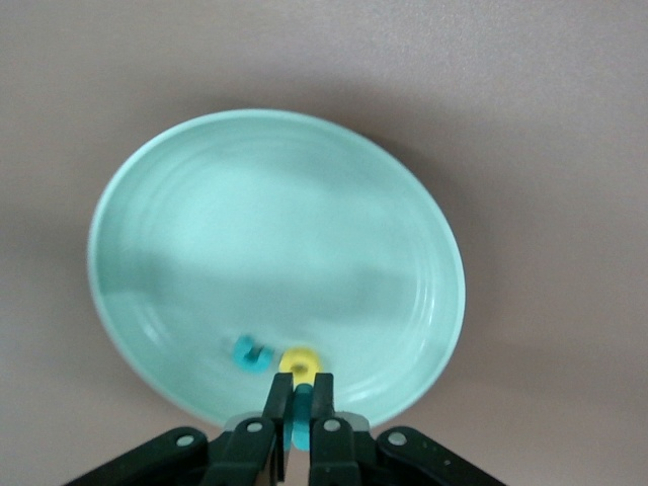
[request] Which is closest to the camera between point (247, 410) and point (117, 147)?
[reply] Point (117, 147).
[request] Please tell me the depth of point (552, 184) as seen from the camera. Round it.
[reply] Approximately 19 centimetres.
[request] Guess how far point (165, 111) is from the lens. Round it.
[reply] Approximately 20 centimetres.
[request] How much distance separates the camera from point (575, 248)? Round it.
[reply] Approximately 20 centimetres.
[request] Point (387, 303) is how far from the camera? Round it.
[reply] Approximately 22 centimetres.
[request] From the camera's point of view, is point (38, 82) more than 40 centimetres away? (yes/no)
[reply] No.
